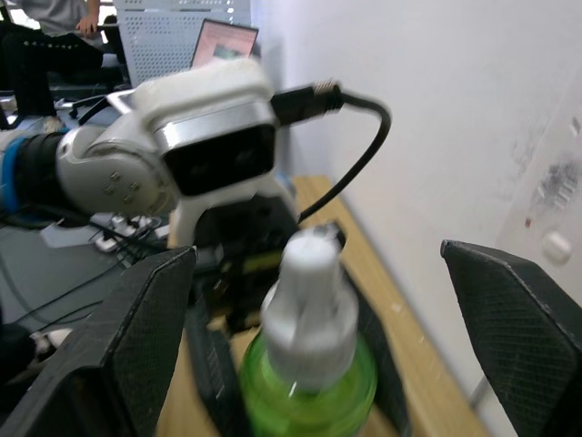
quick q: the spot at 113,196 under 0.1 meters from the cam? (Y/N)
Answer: N
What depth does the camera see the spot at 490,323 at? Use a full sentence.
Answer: The depth of the spot at 490,323 is 8.0 centimeters.
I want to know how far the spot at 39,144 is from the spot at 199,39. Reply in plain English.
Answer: Straight-line distance, the spot at 39,144 to the spot at 199,39: 85.1 centimeters.
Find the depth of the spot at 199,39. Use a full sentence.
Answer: The distance from the camera to the spot at 199,39 is 95.9 centimeters.
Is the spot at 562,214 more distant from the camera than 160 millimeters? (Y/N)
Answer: Y
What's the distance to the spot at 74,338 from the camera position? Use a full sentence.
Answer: The range from the camera to the spot at 74,338 is 6.1 centimeters.
